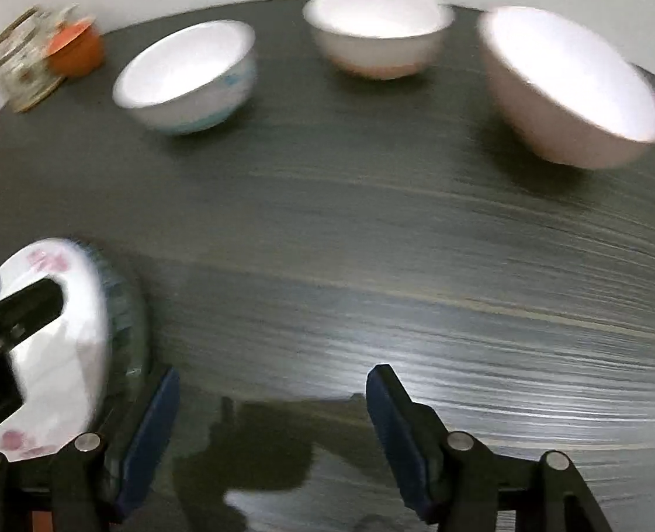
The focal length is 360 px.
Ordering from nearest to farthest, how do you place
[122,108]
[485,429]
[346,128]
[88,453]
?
[88,453], [485,429], [346,128], [122,108]

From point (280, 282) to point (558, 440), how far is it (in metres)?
0.201

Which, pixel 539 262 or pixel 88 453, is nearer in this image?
pixel 88 453

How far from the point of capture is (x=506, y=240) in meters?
0.217

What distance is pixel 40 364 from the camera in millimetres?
177

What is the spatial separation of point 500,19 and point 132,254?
0.329 meters

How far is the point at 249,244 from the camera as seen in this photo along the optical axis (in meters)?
0.232

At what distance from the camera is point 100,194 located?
269 millimetres

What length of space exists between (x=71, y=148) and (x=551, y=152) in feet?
1.493

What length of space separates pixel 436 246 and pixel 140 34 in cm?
50.9

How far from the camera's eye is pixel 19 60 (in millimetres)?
315

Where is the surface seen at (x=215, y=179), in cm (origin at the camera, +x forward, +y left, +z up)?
(25.8, 8.3, 6.6)

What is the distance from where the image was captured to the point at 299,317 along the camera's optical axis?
208 mm

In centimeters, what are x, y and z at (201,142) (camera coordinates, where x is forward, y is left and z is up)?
(27.7, 10.3, 10.6)

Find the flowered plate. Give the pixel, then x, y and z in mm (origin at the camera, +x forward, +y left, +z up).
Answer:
(63,366), at (177, 165, -65)

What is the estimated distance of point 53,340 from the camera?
18.3 cm

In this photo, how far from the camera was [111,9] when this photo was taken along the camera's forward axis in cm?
39.0

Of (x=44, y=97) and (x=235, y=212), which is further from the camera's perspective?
(x=44, y=97)
